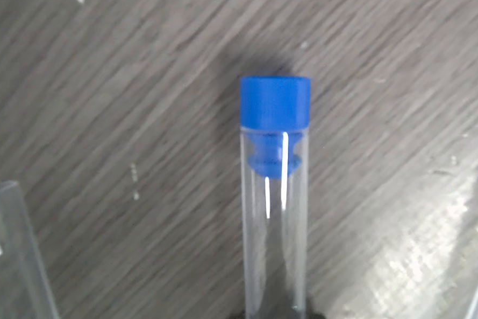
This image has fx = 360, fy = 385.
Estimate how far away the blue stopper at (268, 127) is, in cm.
7.9
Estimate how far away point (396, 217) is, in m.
0.091
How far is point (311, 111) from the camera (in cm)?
8.7
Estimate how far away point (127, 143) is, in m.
0.089
